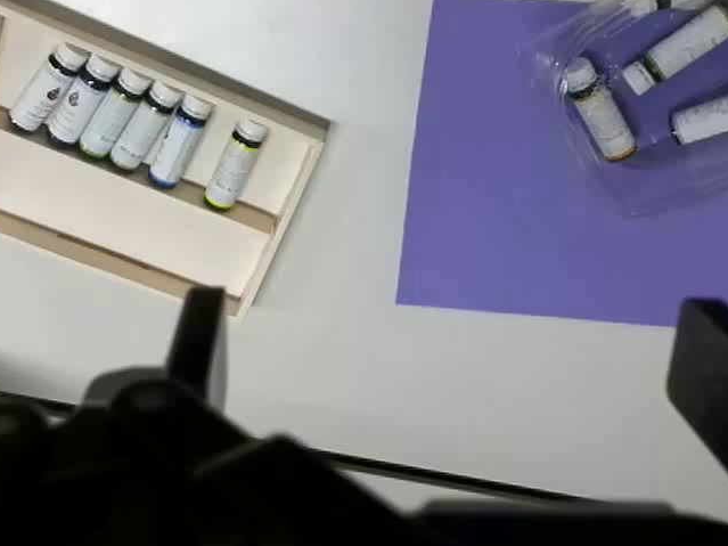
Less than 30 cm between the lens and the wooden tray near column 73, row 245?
no
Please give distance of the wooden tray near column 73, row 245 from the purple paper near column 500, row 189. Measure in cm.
They're about 34.9 cm apart.
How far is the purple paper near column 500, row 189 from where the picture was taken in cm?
66.3 cm.
